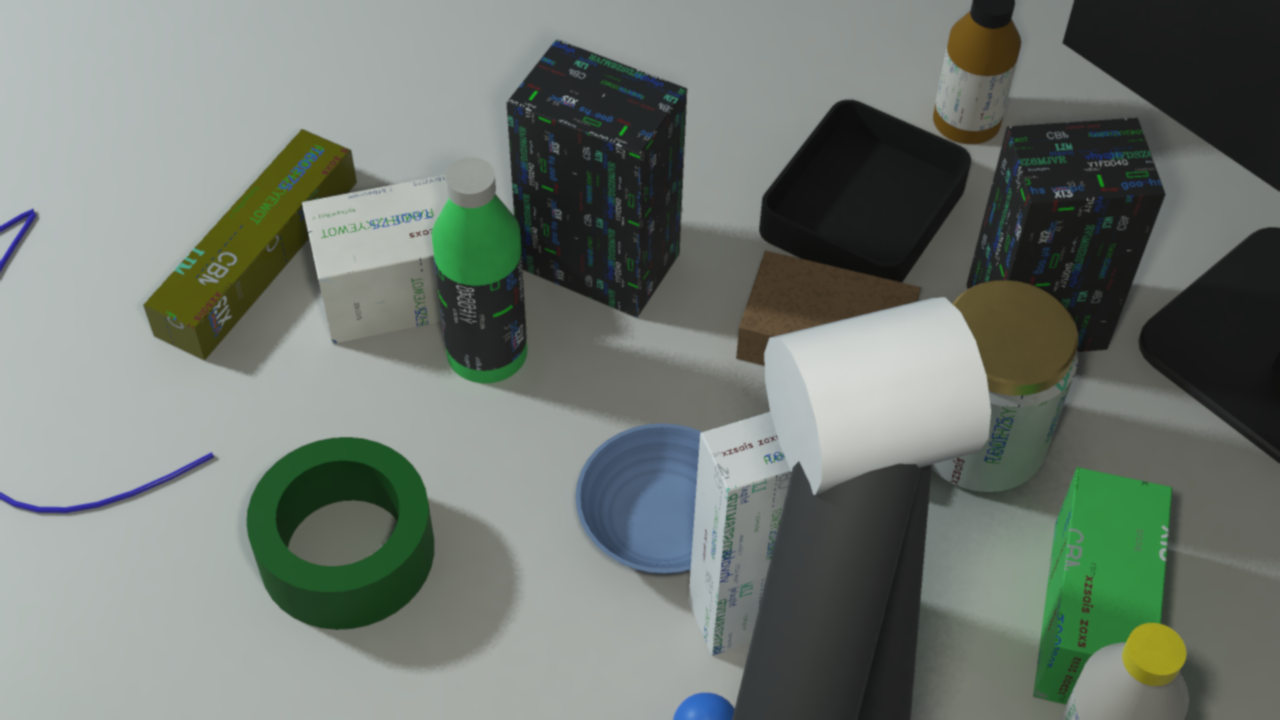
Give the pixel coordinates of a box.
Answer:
(248,246)

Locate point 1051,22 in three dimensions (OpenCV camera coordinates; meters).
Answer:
(0.330, -0.271, 1.437)

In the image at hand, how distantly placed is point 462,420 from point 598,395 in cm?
9.3

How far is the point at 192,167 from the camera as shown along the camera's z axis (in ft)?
4.375

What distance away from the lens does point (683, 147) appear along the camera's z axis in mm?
1196

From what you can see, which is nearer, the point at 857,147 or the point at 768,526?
the point at 768,526

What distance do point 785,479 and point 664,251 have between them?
1.081 ft

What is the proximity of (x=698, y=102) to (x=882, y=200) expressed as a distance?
168 millimetres

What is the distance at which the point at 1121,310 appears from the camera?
1.207 meters

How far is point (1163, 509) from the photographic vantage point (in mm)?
1087

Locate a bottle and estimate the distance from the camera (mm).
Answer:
(977, 73), 1298 mm

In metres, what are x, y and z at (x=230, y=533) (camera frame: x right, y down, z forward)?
(-0.263, 0.111, 1.148)

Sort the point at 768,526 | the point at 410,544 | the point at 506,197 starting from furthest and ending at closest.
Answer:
the point at 506,197 → the point at 410,544 → the point at 768,526

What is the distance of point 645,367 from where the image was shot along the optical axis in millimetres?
1230

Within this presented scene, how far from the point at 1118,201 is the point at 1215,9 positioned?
137 millimetres

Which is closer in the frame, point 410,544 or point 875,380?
point 875,380

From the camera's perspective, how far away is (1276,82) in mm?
1117

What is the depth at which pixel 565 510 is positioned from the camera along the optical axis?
1162mm

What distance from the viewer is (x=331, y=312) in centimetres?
121.1
